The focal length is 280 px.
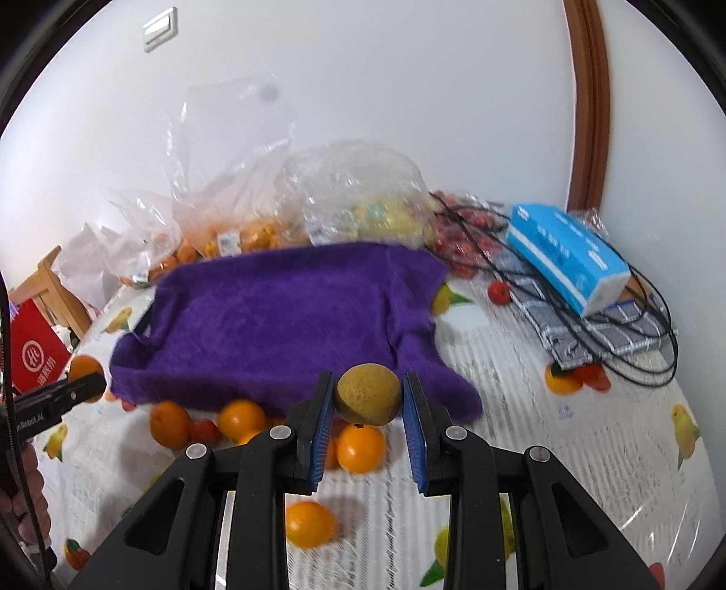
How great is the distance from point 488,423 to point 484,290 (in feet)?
0.549

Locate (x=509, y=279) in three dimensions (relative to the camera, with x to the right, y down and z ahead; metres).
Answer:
(0.159, -0.033, 0.285)

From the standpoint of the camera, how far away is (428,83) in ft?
1.122

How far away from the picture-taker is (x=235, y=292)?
34.3cm

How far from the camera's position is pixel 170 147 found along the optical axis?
206 millimetres

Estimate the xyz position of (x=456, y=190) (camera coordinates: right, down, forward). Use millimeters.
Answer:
(163, -218, 466)

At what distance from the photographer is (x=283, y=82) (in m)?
0.338

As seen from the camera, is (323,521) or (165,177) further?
(165,177)

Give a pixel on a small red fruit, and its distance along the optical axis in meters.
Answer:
(204, 429), 0.179 meters

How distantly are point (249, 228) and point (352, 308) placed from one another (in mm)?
232

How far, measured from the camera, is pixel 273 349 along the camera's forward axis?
260 millimetres

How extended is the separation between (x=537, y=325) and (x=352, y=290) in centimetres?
20.4

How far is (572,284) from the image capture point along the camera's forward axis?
0.236 m

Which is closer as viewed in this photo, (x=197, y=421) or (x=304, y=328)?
(x=197, y=421)

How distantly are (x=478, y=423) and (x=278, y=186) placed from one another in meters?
0.360

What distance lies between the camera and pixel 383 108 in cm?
37.7

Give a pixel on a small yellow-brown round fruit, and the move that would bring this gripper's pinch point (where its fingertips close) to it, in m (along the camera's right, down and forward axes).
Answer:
(369, 394), offset (-0.001, -0.004, -0.027)

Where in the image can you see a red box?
[36,359]

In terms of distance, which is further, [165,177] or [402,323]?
[165,177]

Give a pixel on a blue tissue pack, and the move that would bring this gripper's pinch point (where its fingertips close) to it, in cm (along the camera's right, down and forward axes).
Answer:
(567,254), offset (20.9, -9.4, 10.6)

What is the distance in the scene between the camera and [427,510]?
0.473ft
